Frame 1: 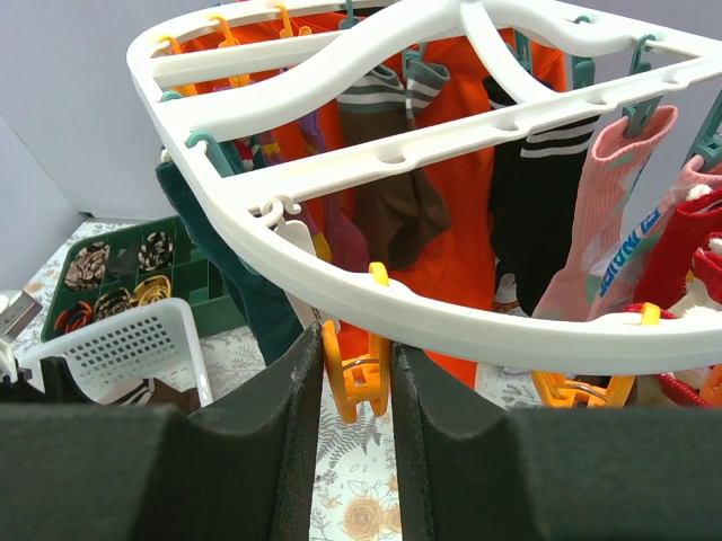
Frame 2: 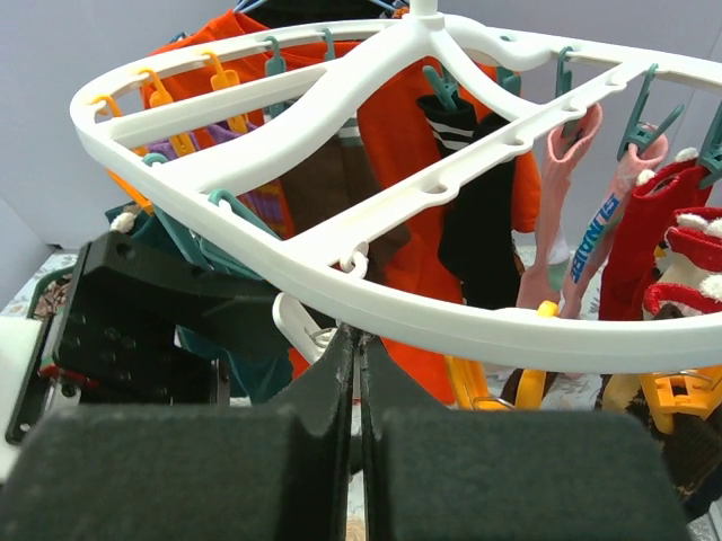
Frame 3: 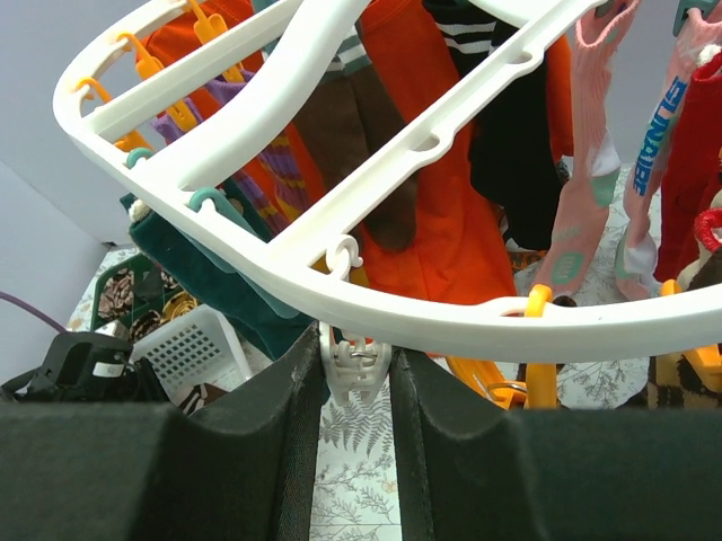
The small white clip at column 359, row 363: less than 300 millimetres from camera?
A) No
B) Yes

B)

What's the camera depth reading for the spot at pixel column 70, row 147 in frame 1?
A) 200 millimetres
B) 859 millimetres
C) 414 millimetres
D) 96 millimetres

B)

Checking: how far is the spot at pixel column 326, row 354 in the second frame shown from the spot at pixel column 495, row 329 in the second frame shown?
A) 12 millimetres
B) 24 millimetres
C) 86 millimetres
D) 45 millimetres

D)

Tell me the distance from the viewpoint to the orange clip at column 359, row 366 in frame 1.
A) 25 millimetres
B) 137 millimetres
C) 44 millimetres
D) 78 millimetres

B)

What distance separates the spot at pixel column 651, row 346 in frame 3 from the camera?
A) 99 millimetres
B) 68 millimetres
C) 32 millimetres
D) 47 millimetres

A)

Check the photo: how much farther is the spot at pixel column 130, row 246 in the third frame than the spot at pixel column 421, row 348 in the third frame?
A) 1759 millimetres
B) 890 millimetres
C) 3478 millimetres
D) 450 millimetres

B)

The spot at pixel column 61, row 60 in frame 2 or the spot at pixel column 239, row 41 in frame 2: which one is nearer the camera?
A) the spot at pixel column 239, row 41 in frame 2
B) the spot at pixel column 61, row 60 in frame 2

A)

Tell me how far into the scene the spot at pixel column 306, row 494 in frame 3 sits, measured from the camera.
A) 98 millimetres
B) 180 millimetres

A)

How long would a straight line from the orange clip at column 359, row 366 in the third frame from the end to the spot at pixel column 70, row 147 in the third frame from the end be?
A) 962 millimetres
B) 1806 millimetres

A)

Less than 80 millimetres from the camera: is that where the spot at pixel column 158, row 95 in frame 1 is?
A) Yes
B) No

B)

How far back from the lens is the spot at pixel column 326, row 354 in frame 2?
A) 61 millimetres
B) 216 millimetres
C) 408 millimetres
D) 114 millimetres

D)

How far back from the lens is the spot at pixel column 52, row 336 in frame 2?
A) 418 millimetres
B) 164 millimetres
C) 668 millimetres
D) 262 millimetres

B)

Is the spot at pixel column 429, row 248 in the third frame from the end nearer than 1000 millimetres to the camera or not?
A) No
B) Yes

B)

